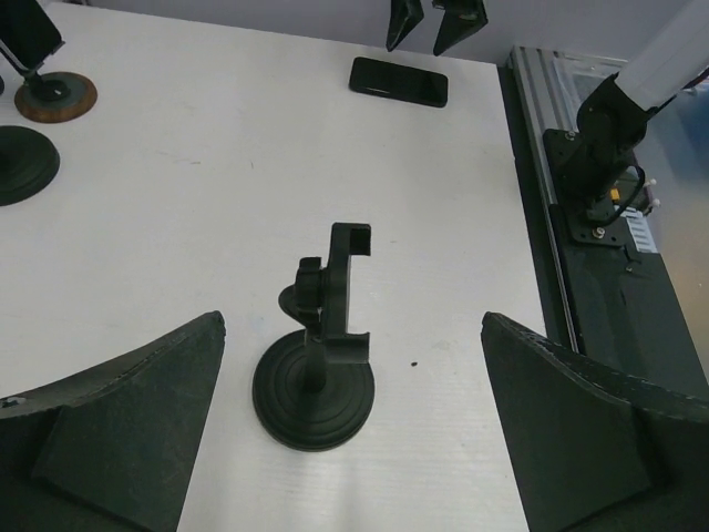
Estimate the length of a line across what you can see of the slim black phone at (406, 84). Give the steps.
Physical size ≈ 14.5 cm
Edges: (351, 73), (446, 92)
Size in the image = √((446 - 351)² + (92 - 73)²) = 97 px
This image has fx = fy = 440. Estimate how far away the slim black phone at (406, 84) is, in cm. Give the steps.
Depth = focal length × physical size / size in the image = 440 × 14.5 / 97 = 65.8 cm
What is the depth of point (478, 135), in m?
0.61
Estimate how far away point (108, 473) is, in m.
0.08
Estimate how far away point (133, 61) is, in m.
0.61
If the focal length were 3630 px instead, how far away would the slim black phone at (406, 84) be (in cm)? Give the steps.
Depth = focal length × physical size / size in the image = 3630 × 14.5 / 97 = 542.6 cm
